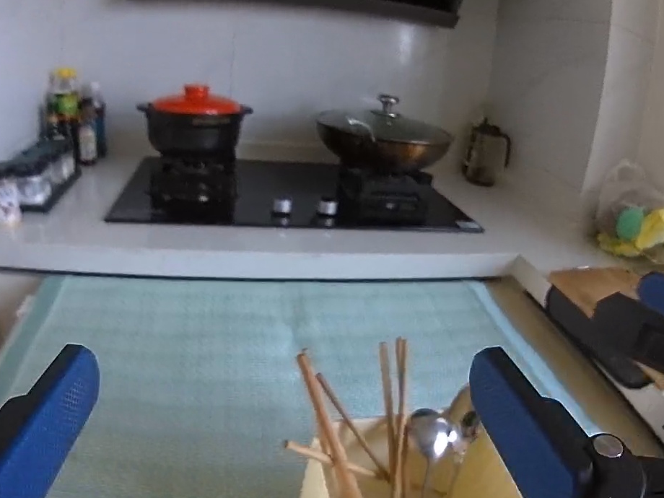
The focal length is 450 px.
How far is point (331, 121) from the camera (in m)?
0.94
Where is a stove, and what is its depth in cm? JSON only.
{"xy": [159, 198], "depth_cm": 86.4}
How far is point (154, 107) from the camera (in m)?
0.86
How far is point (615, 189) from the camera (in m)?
0.79
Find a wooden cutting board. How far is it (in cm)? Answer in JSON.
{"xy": [583, 286], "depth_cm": 61.9}
